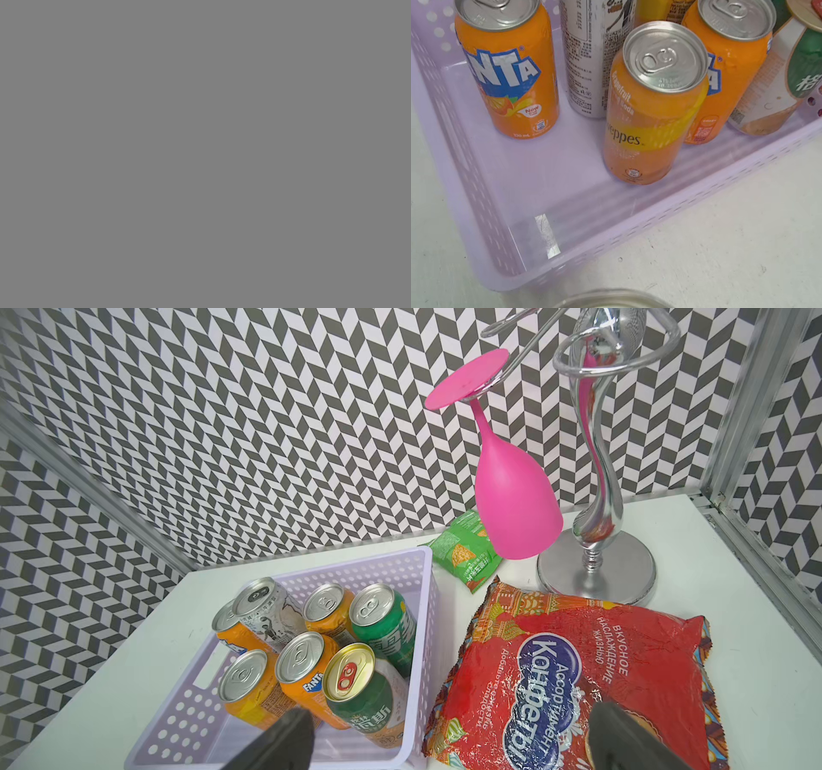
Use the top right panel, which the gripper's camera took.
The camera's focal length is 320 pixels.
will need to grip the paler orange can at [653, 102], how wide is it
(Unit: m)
0.059 meters.
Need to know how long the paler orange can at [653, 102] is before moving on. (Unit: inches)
4.7 inches.
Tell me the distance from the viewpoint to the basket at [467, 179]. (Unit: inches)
8.5 inches.
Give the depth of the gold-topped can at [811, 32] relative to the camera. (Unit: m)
0.224 meters.
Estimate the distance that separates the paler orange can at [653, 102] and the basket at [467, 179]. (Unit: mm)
133 millimeters.
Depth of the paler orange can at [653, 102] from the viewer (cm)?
19.7 centimeters.
